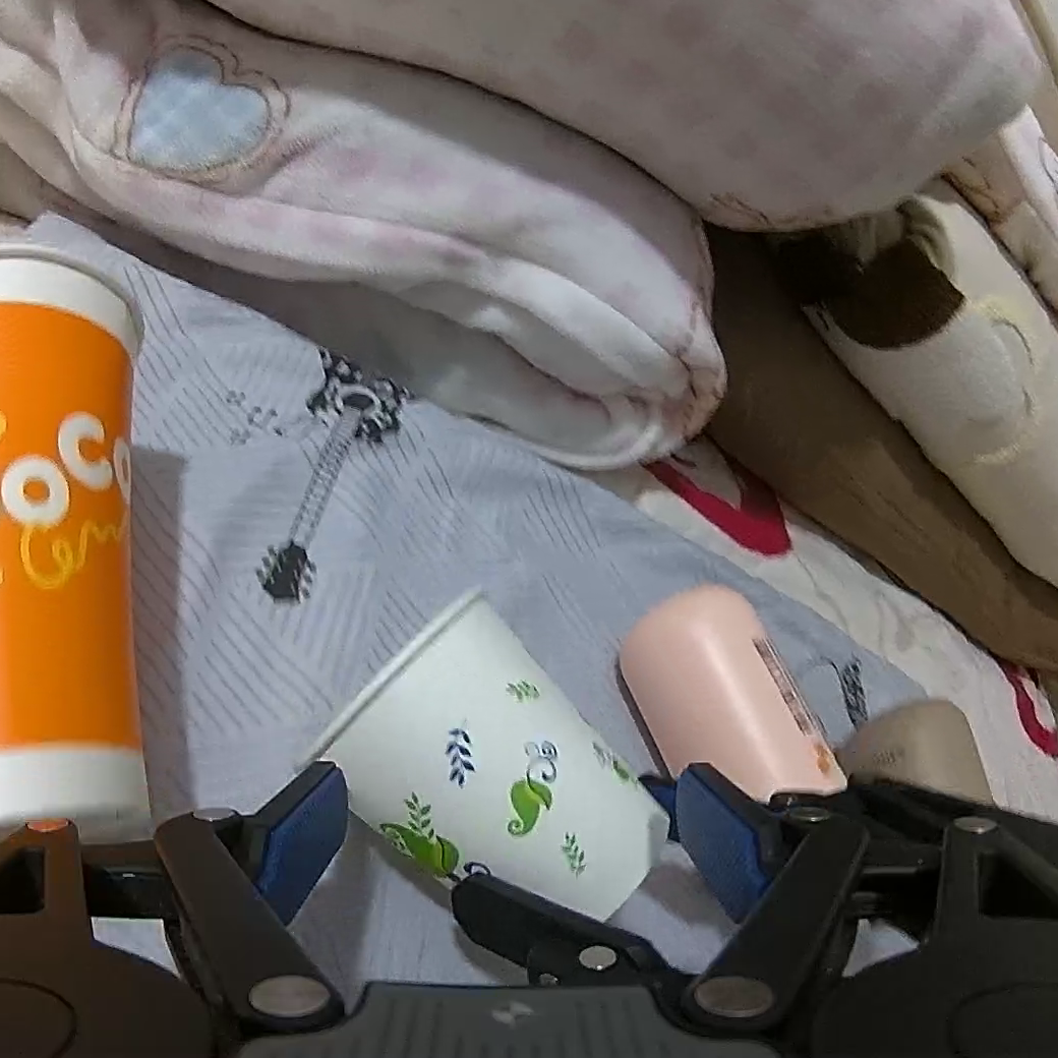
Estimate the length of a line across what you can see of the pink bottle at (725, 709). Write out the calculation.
Actual size ≈ 5.7 cm
Opposite edges: (656, 745), (789, 676)
Apparent size = √((789 - 656)² + (745 - 676)²) = 150 px
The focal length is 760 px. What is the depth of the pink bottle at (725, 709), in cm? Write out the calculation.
Depth = focal length · actual size / apparent size = 760 · 5.7 / 150 = 28.9 cm
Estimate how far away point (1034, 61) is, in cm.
20.8
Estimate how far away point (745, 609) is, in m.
0.280
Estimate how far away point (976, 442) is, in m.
0.450
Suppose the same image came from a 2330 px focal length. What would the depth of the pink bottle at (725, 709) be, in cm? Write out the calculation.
Depth = focal length · actual size / apparent size = 2330 · 5.7 / 150 = 88.5 cm
